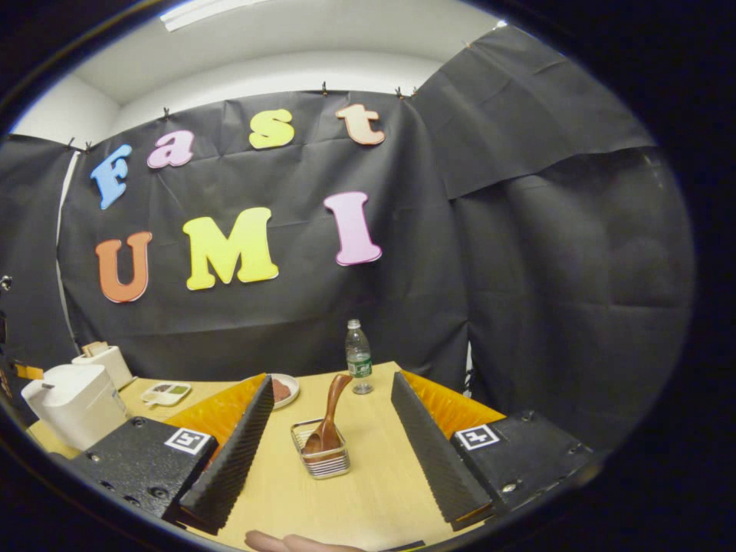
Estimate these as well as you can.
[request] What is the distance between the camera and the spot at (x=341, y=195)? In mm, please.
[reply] 899 mm
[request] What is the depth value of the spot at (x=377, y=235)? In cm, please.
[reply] 92.1 cm
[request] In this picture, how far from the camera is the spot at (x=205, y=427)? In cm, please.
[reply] 6.8 cm
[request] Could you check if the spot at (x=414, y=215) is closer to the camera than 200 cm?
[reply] yes
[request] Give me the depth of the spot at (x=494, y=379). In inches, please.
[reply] 32.3 in
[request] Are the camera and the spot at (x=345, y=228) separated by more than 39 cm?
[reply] yes
